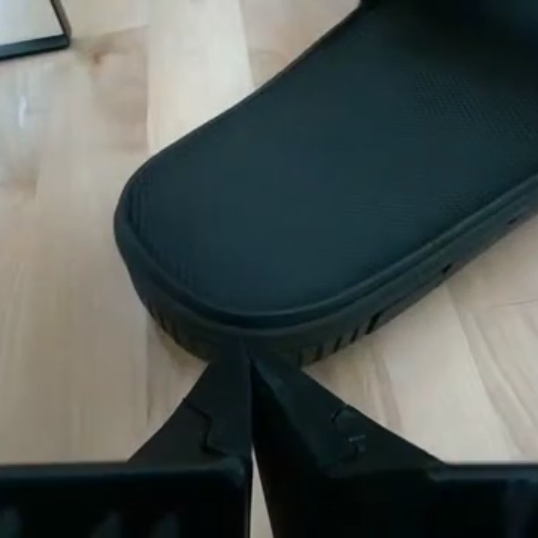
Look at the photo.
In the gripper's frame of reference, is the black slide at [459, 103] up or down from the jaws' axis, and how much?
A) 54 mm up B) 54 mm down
A
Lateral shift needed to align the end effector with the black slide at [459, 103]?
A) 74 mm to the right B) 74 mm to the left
A
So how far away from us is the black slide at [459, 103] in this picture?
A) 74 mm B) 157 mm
B
